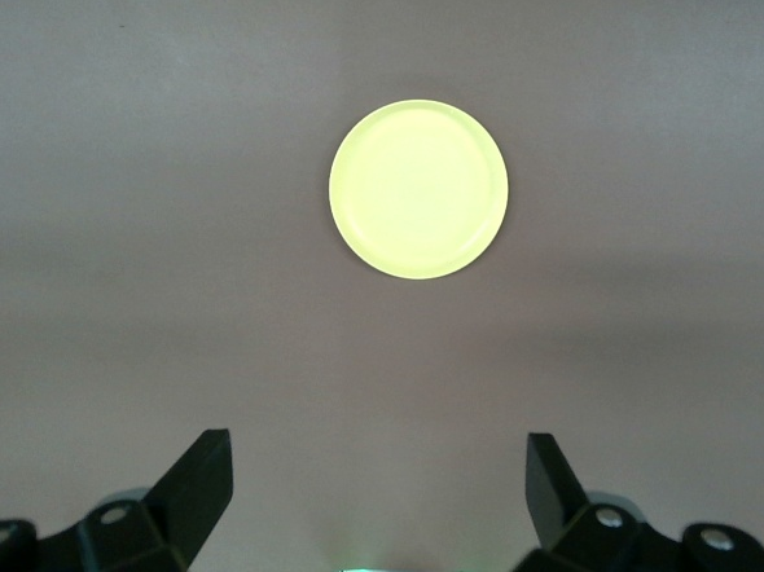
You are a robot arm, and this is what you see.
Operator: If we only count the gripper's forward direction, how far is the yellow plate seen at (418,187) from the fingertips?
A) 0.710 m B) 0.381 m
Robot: B)
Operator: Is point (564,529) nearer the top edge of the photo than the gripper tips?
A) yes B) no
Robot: B)
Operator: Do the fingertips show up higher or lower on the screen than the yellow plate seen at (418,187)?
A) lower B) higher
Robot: A)
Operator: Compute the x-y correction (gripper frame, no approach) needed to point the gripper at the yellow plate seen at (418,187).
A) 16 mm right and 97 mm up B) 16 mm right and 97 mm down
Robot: A)
